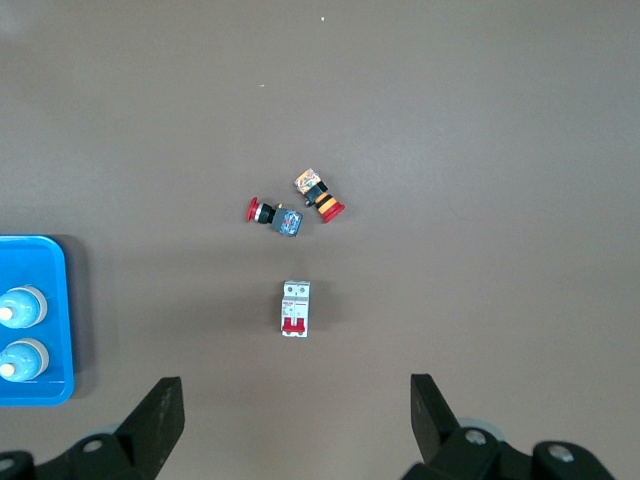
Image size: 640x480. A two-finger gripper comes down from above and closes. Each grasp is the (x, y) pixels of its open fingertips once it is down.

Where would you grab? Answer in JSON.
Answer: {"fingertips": [[276, 305], [315, 307]]}

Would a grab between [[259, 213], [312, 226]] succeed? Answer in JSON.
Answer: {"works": false, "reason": "finger_hits_object"}

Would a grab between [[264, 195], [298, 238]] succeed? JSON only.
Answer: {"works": true}

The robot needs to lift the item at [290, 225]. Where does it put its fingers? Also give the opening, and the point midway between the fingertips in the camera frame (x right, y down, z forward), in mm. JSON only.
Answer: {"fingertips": [[270, 233], [282, 198]], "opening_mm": 55, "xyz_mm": [-68, -38, 574]}

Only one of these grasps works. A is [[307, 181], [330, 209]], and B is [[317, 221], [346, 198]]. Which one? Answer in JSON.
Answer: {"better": "B", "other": "too_narrow"}

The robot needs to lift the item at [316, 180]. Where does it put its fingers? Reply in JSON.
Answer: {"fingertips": [[305, 207], [333, 184]]}

